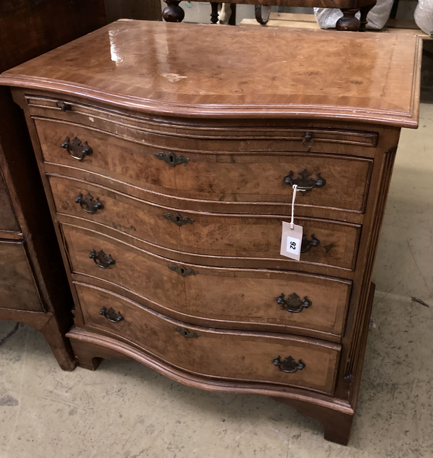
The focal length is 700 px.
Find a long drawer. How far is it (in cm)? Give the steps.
Location: (210, 169)
Endpoints: (41, 146), (366, 189)
Span in pixels = √((366 − 41)² + (189 − 146)²) = 328 px
Actual span ≈ 60.6 cm
Distance = focal length × actual span / span in pixels = 700 × 60.6 / 328 = 129.3 cm
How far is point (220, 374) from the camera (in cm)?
156.8
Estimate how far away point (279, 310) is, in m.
1.450
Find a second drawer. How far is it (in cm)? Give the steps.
Location: (207, 228)
Endpoints: (54, 198), (356, 253)
Span in pixels = √((356 − 54)² + (253 − 198)²) = 307 px
Actual span ≈ 60.2 cm
Distance = focal length × actual span / span in pixels = 700 × 60.2 / 307 = 137.3 cm
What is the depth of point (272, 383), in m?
1.559
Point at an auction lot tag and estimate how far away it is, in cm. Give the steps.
Location: (291, 241)
Endpoints: (289, 222), (292, 259)
Span in pixels = √((292 − 289)² + (259 − 222)²) = 37 px
Actual span ≈ 6.9 cm
Distance = focal length × actual span / span in pixels = 700 × 6.9 / 37 = 130.5 cm
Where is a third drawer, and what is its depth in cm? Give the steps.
Location: (213, 288)
Endpoints: (68, 256), (345, 315)
Span in pixels = √((345 − 68)² + (315 − 256)²) = 283 px
Actual span ≈ 58.7 cm
Distance = focal length × actual span / span in pixels = 700 × 58.7 / 283 = 145.2 cm
